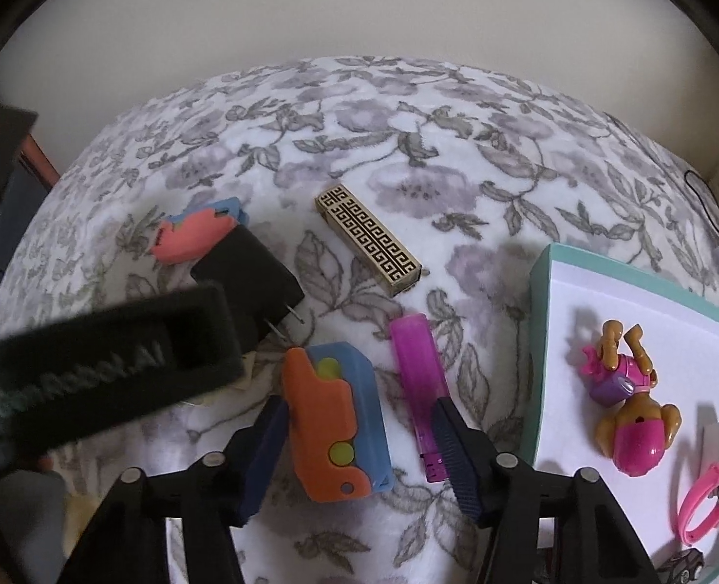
Question: Where along the depth axis is the gold patterned box seen at 368,239, counting from the camera (centimeters)? Digits only.
Answer: 16.4

Question: What's the distance to the floral blanket seen at 400,124 from the camera position (centimeters)? Digits only.
Answer: 23.5

Question: Roughly how far is the gold patterned box seen at 368,239 from the purple bar seen at 417,368 in the actual scene (centimeters)? Digits only.
Answer: 7.4

Question: Can you tell if the spot at 354,73 is closer to the camera than the teal-rimmed white tray seen at 541,320?
Answer: No

Question: How far away from the viewer does the spot at 412,311 sit (centimeters)? Digits only.
Answer: 15.8

